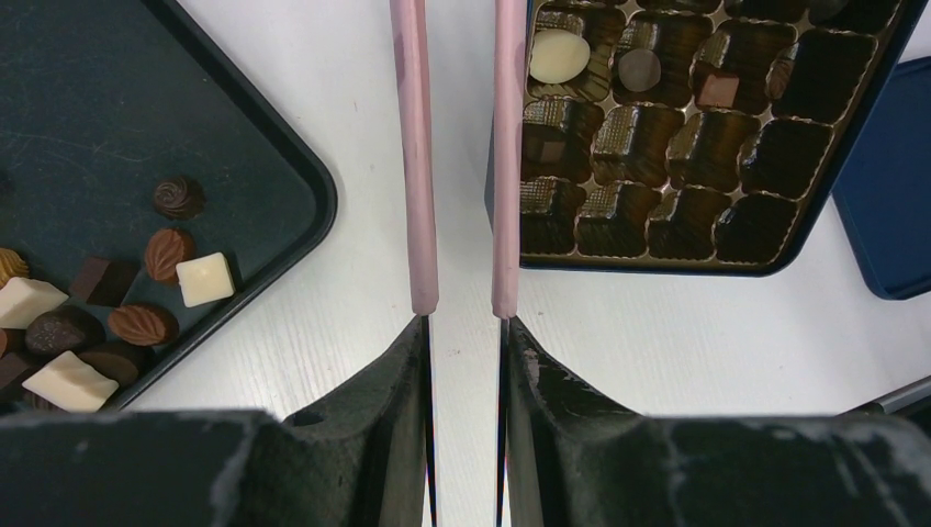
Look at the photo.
Query: If someone wants to set a spoon beside the brown chocolate @ (144, 324) on the same side as the gripper, which side, right or left, in the camera's view should they use?
Result: Right
Query: Cutting the print down the middle and keeping only the right piece, would you still have most of the brown chocolate @ (144, 324)?
Result: No
Query: Is the black tray @ (134, 109) closer to the image's right edge than to its left edge?
Result: No
